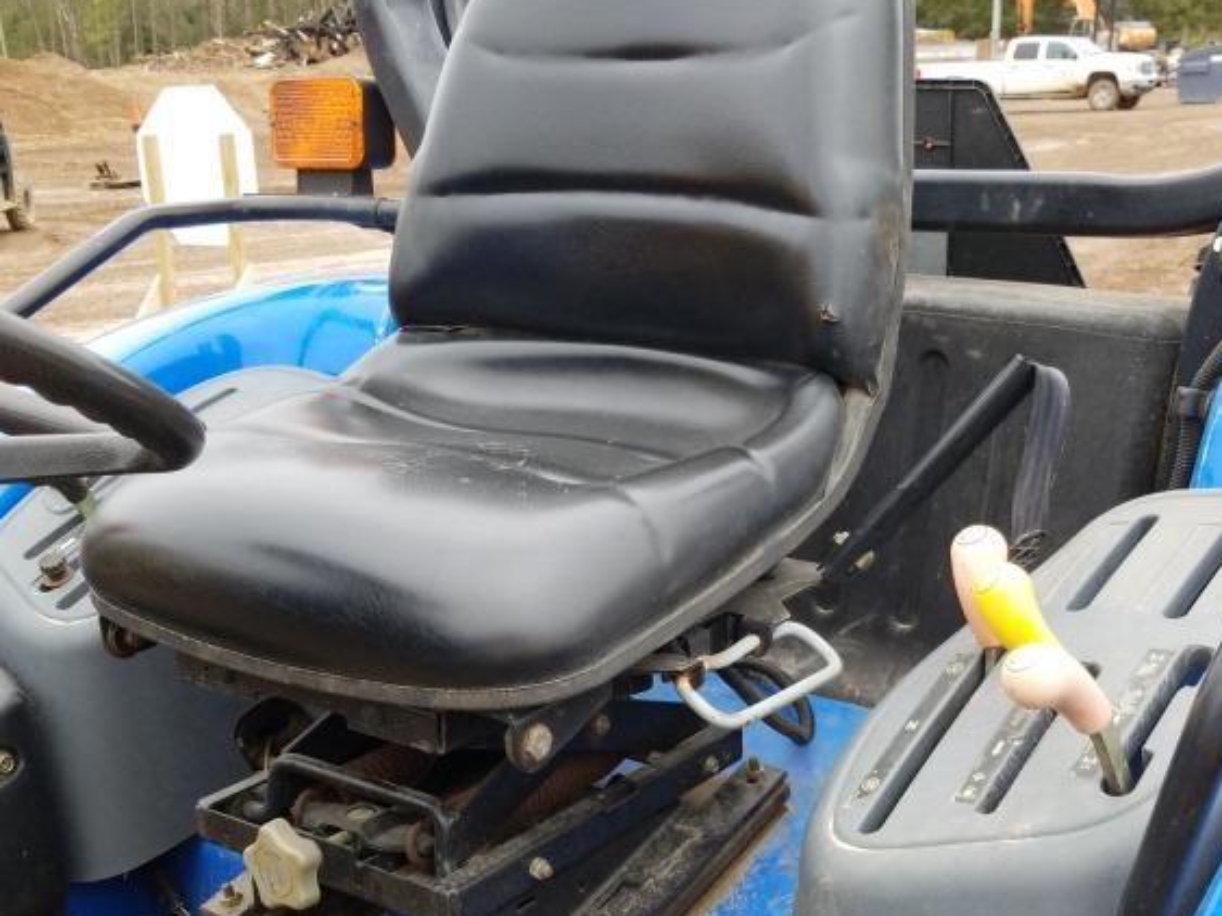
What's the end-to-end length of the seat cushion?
Approximately 0.47m.
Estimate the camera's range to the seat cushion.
Somewhere near 1.40m.
